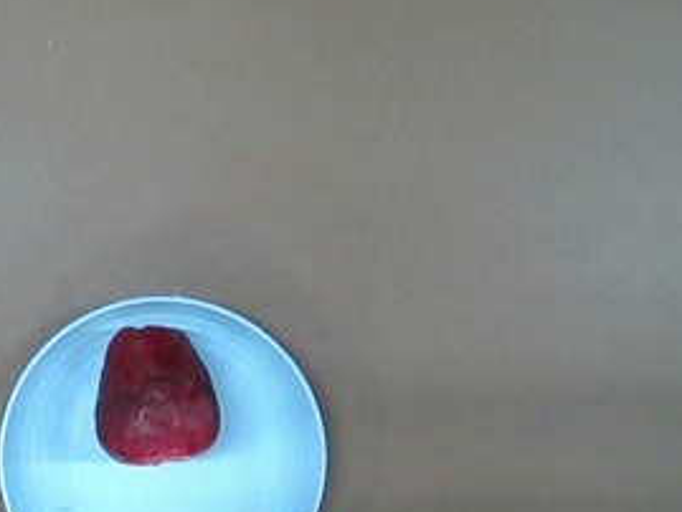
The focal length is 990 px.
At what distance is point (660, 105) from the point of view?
660 mm

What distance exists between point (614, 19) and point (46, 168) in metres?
0.363

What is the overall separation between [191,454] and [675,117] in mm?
370

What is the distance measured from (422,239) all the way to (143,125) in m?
0.186

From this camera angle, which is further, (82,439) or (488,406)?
(488,406)

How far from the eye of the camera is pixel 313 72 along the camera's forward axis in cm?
62.4

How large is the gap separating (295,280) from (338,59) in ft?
0.450

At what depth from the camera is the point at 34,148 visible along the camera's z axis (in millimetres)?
593

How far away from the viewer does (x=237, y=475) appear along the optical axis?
0.599 metres

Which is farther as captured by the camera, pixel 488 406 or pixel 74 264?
pixel 488 406

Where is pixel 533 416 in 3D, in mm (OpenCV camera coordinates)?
(121, 103, 640)

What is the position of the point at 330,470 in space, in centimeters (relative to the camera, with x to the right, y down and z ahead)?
(-0.7, 13.6, 61.7)

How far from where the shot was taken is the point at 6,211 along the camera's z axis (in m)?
0.589

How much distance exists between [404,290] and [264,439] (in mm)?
128

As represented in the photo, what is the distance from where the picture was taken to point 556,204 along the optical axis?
0.647 metres

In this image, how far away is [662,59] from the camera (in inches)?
26.02

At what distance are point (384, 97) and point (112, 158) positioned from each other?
171 millimetres

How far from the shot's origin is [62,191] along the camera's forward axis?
0.595 m

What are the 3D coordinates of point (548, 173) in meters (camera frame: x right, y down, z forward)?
(0.126, -0.049, 0.646)

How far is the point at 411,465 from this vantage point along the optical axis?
24.64 inches
